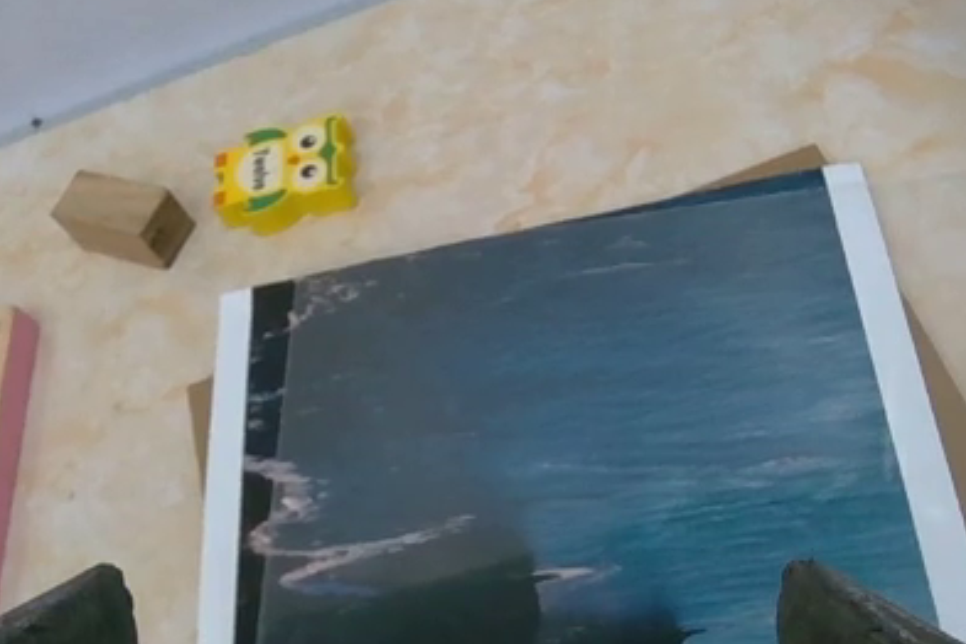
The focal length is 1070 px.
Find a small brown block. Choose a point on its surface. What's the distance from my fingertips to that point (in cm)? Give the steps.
Where the fingertips would meet: pixel (456, 586), depth ≈ 14.9 cm
Small brown block: pixel (126, 222), depth ≈ 51.9 cm
Ahead = object depth - fingertip depth = 51.9 - 14.9 = 37.0 cm
Right of the fingertips ≈ -17.2 cm
Down from the fingertips ≈ -12.7 cm
Distance = √(ahead² + right² + down²) = √(37.0² + (-17.2)² + (-12.7)²) = 42.7 cm
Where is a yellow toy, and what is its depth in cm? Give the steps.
Pixel: (286, 175)
Opposite edges: (214, 192), (354, 164)
Size in the image = √((354 - 214)² + (192 - 164)²) = 143 px
True size ≈ 7.2 cm
Depth = focal length · true size / size in the image = 1070 · 7.2 / 143 = 53.9 cm
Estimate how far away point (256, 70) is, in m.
0.58
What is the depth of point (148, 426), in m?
0.50
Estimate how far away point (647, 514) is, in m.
0.41
